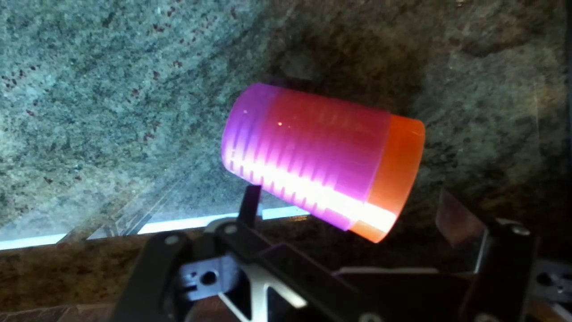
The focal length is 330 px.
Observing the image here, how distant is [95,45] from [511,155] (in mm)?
297

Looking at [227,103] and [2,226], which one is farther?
[2,226]

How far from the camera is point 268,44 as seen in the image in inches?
8.47

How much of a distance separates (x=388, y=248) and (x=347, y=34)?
0.17 m

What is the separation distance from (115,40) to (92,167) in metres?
0.10

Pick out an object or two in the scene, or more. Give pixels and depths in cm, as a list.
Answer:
- counter (134, 89): 23.3 cm

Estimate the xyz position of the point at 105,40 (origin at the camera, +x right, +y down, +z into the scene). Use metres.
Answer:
(-0.124, -0.083, 0.222)

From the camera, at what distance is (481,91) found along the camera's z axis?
0.705 ft

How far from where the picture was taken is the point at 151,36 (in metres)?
0.22

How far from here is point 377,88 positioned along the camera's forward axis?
219 mm

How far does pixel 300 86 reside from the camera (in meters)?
0.22

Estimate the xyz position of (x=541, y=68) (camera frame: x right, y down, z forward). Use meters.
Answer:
(0.160, -0.059, 0.207)

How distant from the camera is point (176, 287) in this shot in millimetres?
94

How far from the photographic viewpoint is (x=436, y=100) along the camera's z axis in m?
0.22

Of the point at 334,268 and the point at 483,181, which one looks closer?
the point at 483,181

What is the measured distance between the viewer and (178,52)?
221mm

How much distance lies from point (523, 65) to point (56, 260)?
1.297ft

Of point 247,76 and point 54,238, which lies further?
point 54,238
